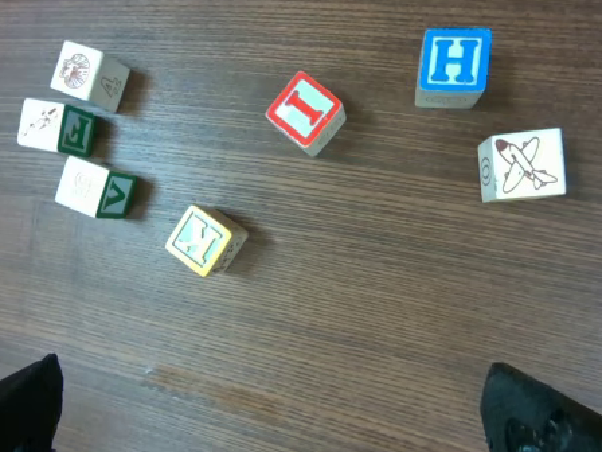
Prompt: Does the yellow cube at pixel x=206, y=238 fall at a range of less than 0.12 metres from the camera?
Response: nope

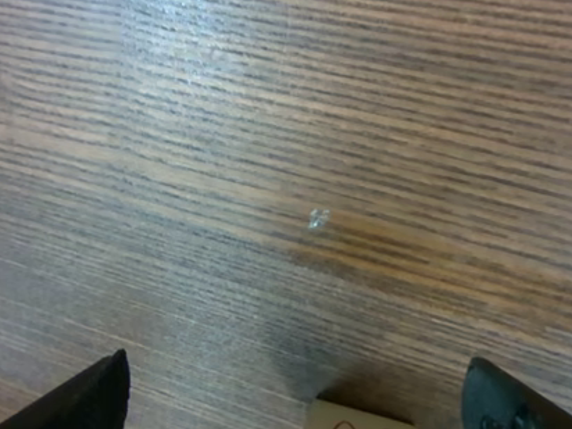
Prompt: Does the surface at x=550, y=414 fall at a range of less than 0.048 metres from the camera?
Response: nope

